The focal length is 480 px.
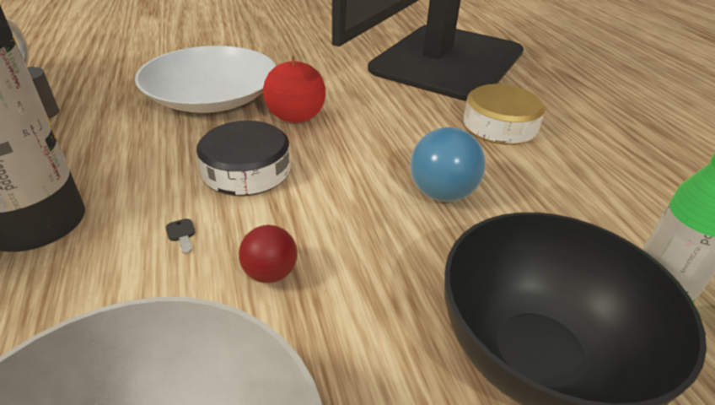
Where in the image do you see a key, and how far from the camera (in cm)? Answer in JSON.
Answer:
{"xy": [181, 233], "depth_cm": 39.2}

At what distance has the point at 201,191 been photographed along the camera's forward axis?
17.37 inches

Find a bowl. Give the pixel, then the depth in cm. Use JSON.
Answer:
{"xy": [205, 78], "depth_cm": 61.5}

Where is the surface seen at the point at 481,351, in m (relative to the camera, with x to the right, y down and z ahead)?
(0.065, 0.078, 0.250)

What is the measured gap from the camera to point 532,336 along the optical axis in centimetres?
32.5

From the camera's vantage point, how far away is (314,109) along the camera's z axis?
20.48 inches

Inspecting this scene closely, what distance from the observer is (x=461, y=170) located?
1.303 ft

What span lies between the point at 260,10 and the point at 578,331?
2.431 ft

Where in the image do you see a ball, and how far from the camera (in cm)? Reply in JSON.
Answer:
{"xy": [448, 164], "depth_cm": 39.6}

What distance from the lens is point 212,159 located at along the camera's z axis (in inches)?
16.55

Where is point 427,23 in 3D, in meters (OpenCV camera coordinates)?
(0.096, -0.245, 0.654)

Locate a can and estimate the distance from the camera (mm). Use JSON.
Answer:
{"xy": [503, 114], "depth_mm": 504}

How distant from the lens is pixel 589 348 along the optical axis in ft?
1.042

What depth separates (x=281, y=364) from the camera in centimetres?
24.7

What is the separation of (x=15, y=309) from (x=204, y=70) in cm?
38.0

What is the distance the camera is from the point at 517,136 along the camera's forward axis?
512 mm

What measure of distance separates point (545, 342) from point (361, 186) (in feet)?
0.693

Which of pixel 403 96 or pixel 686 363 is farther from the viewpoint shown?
pixel 403 96

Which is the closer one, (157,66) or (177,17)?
(157,66)

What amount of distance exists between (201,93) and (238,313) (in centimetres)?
39.9

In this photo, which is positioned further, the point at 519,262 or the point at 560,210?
the point at 560,210
